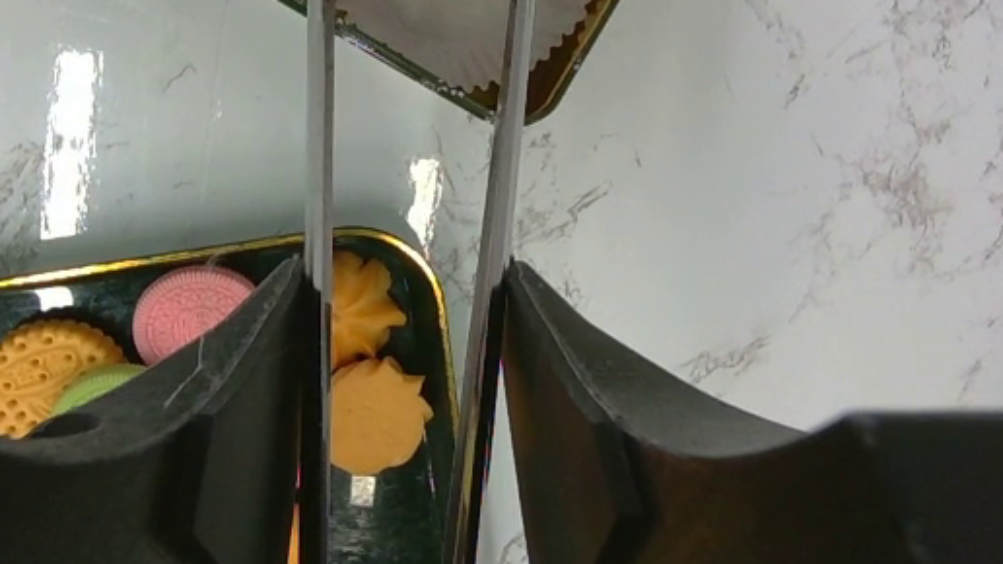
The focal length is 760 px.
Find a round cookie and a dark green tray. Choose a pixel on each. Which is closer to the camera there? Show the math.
Round cookie: pixel (43, 356), depth ≈ 24.5 cm
Dark green tray: pixel (385, 541), depth ≈ 28.6 cm
Depths: 24.5 < 28.6
Closer: round cookie
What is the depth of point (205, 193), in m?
0.26
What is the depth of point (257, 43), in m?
0.25
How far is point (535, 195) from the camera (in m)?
0.27
